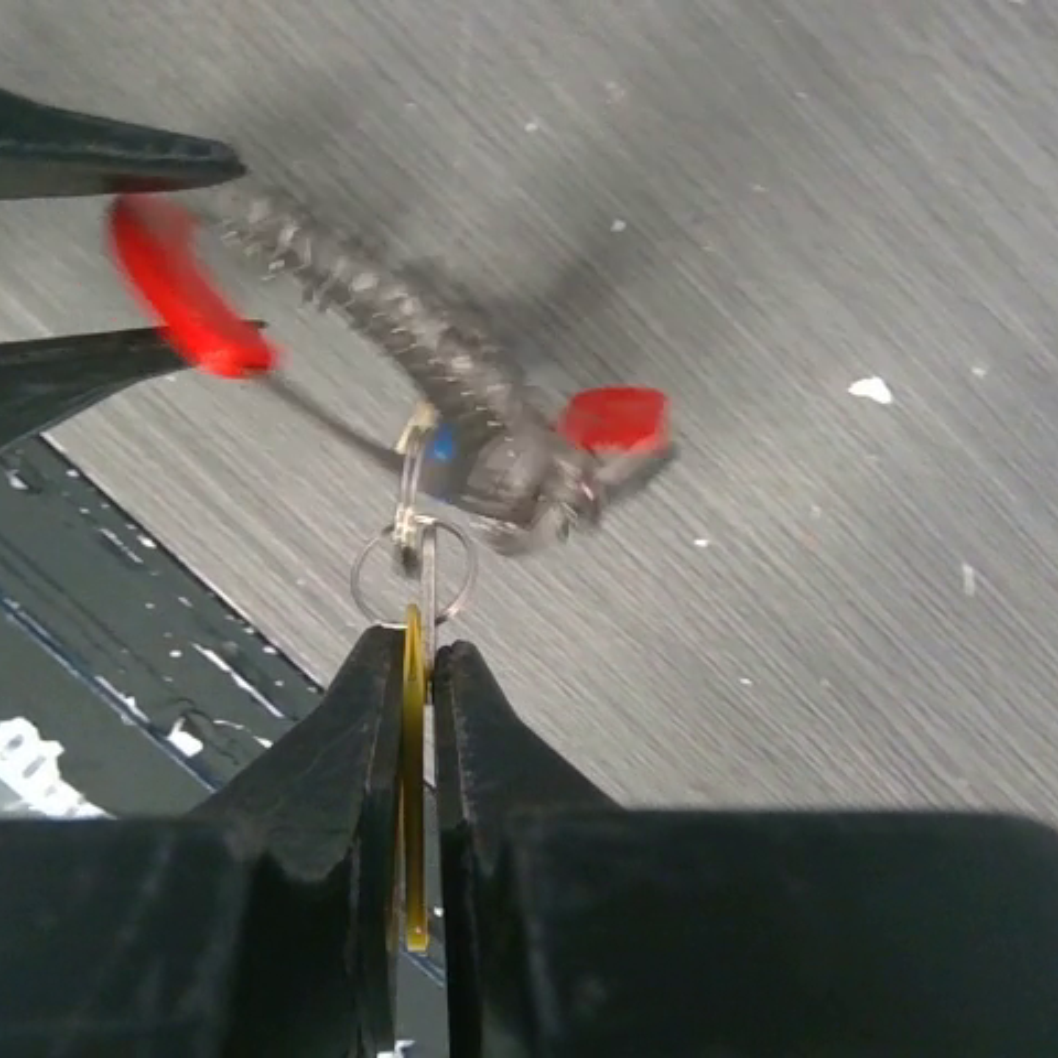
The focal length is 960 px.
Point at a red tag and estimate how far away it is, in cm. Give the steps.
Location: (611, 419)
Edges: (560, 419), (666, 419)
Apparent span = 666 - 560 = 106 px
Physical span ≈ 3.0 cm
Depth = focal length · physical span / apparent span = 960 · 3.0 / 106 = 27.2 cm
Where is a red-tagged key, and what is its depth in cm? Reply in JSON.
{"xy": [214, 336], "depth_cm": 17.7}
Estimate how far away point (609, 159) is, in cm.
25.1
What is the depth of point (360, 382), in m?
0.286
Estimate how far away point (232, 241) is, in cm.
27.5
